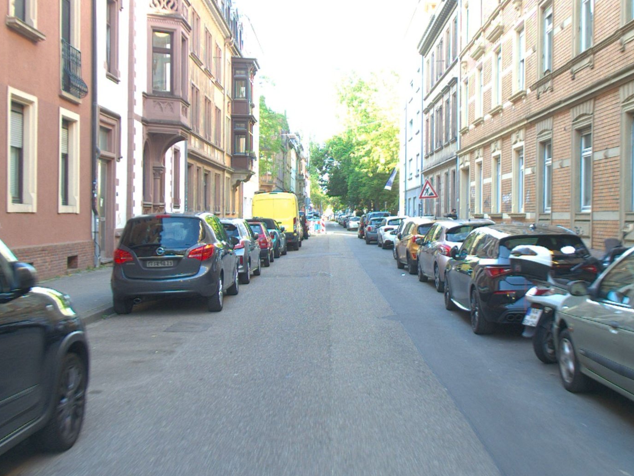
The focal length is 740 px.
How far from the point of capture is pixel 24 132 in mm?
15194

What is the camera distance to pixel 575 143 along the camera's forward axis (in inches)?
704

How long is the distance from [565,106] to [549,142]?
93.9 inches

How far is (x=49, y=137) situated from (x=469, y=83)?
2005 cm

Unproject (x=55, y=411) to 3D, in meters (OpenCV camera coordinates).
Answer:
(-1.59, 1.01, 4.62)

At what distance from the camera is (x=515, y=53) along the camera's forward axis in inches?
930

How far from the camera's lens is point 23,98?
578 inches

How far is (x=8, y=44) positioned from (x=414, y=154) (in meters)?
40.5

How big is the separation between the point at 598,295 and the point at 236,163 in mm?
40861

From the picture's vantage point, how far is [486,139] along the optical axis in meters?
27.3

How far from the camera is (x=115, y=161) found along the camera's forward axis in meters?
21.2

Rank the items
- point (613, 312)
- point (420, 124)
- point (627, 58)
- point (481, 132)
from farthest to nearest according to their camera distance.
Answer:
point (420, 124) > point (481, 132) > point (627, 58) > point (613, 312)

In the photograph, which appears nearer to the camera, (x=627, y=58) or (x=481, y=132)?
(x=627, y=58)

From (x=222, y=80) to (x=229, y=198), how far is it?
7118 millimetres

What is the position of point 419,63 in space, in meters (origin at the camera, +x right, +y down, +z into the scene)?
(6.88, -11.19, 49.36)

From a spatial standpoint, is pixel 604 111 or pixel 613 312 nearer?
pixel 613 312

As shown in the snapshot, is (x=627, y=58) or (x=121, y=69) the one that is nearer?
(x=627, y=58)

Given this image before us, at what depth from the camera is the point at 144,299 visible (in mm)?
11755

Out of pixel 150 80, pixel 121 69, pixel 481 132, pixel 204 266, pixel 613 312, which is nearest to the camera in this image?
pixel 613 312

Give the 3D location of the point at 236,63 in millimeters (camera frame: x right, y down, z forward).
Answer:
(-4967, -10207, 45652)

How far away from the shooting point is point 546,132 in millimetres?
20394

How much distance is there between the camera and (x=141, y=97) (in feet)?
76.5

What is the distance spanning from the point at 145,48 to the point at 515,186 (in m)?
12.6
